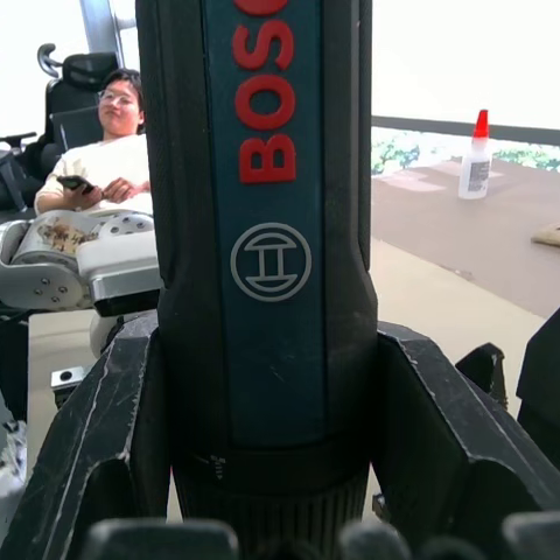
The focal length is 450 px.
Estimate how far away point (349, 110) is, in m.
0.064
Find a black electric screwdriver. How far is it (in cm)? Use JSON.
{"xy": [258, 84], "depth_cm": 6.2}
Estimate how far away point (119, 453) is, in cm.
5.6
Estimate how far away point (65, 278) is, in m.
0.284
